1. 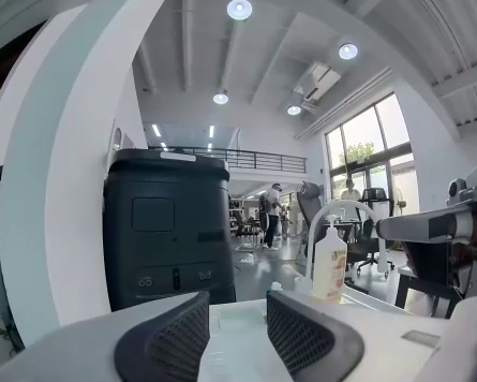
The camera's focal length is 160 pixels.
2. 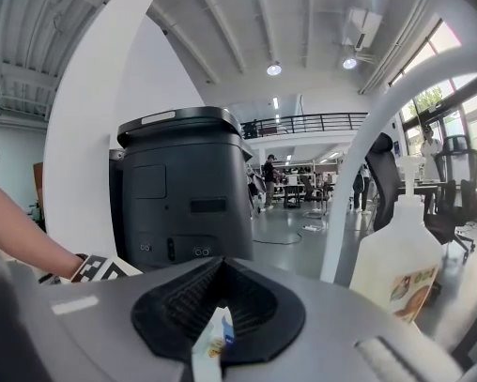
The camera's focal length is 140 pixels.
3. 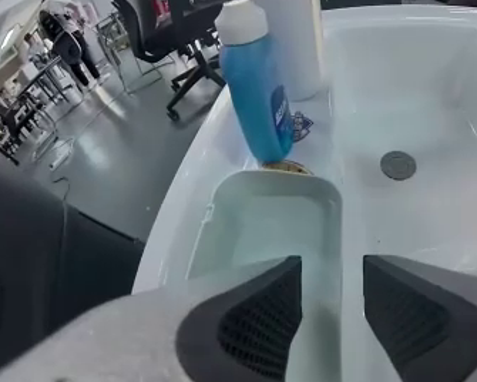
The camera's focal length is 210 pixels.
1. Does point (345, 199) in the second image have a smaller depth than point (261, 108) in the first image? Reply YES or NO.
YES.
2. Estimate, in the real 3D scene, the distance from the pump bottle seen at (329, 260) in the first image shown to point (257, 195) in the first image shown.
632 centimeters.
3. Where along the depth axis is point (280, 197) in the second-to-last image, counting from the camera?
477 centimeters.
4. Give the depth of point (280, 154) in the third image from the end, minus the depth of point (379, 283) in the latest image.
644 centimeters.
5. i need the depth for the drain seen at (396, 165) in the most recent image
26 centimeters.
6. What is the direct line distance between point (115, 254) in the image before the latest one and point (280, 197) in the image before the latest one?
475 centimeters.
